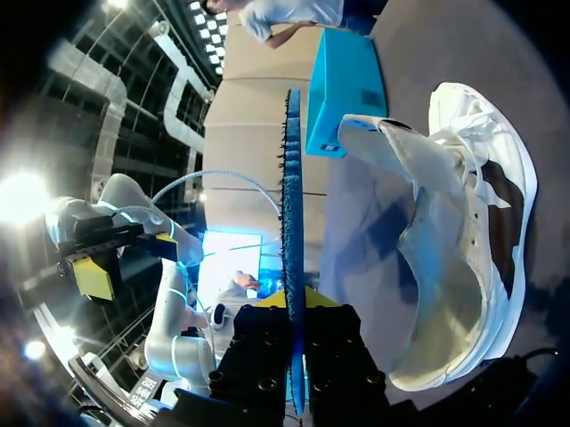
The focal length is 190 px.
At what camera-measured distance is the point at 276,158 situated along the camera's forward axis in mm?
1789

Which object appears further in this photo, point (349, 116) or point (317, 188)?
point (317, 188)

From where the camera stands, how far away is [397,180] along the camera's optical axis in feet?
1.018

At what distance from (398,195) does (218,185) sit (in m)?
1.894

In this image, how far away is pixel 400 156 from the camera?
0.205 ft

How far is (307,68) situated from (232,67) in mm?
909

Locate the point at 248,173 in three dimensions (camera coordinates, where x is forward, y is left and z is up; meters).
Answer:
(1.831, 0.508, 0.467)

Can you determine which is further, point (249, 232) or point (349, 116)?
point (249, 232)

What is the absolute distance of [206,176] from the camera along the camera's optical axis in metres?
1.825

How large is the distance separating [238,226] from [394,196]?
188.8 cm

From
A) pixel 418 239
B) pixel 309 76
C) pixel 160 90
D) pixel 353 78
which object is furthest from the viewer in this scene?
pixel 160 90

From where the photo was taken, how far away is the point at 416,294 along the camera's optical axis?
22.8cm

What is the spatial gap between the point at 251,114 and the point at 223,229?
1289mm

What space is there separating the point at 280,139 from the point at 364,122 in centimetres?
181.7

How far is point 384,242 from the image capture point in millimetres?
351

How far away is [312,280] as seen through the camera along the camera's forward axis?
2.147 meters

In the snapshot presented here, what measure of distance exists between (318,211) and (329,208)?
114.0cm

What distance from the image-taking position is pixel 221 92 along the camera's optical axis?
1.685 metres

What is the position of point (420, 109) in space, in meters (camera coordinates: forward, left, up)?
(0.217, -0.199, 0.177)

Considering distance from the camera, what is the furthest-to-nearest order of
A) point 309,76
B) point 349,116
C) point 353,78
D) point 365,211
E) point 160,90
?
point 160,90 > point 309,76 > point 365,211 > point 353,78 > point 349,116

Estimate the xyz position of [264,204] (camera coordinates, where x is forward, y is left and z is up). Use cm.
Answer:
(193.5, 34.2, 15.2)

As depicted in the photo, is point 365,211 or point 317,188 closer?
point 365,211

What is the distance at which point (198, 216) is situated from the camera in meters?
5.807
